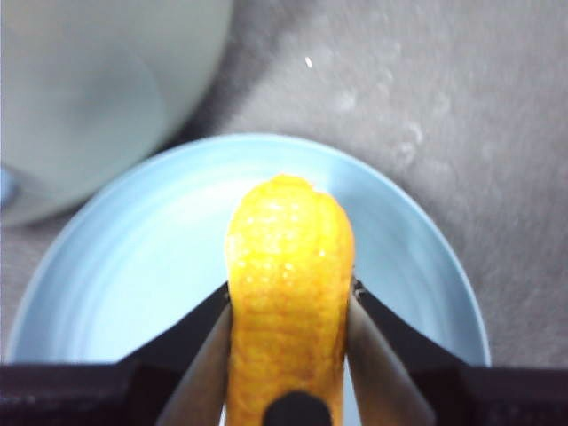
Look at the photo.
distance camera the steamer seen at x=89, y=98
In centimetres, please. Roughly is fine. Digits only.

16

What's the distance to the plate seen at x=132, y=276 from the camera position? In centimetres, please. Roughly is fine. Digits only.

20

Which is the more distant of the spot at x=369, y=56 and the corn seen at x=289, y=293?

spot at x=369, y=56

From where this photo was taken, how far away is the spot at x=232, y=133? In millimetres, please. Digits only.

229

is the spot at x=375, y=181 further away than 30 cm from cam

no

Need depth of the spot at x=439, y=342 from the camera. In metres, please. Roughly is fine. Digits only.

0.17

